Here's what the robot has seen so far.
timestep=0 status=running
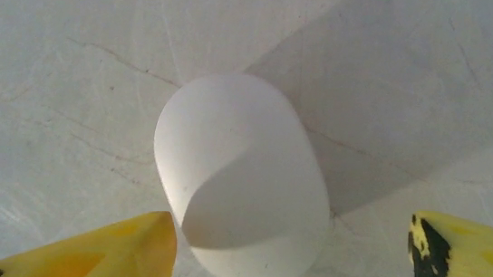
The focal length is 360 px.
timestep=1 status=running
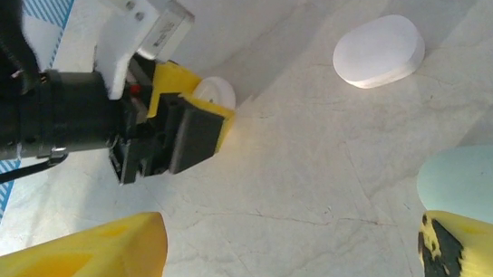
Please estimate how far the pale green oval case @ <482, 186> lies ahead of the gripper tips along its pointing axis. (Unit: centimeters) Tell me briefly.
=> 7.2 cm ahead.
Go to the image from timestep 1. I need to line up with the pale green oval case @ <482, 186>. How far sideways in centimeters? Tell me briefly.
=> Close to 9.7 cm right.
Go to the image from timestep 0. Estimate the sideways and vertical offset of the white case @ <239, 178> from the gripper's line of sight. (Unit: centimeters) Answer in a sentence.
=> You'd go 1.3 cm left and 1.3 cm up.
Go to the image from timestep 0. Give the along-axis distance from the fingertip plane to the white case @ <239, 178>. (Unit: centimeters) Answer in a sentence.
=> It's 0.5 cm.
